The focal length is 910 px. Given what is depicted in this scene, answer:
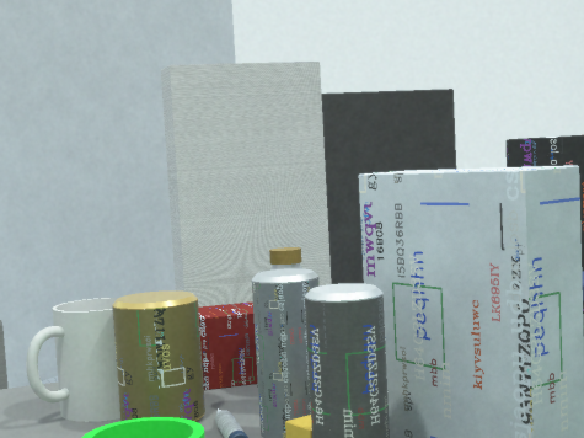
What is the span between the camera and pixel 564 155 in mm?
769

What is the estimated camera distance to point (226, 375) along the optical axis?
90.2cm

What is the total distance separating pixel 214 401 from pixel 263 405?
15.1 centimetres

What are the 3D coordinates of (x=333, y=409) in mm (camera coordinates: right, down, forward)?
(28, 126, 603)

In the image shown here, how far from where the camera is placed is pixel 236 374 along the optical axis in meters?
0.91

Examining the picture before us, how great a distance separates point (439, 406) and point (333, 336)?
106 millimetres

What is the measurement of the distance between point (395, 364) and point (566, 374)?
0.428ft

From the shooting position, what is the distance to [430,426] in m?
0.65

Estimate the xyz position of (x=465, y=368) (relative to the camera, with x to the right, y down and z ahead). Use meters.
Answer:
(0.118, 0.102, 0.622)

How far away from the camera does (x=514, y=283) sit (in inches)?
22.90

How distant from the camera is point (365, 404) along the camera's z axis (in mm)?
601

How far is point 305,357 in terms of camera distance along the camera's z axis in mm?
703

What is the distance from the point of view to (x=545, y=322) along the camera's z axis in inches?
22.98

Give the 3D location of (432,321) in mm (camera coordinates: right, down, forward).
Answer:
(99, 72, 644)

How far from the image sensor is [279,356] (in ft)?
2.30

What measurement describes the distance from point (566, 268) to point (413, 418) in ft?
0.53
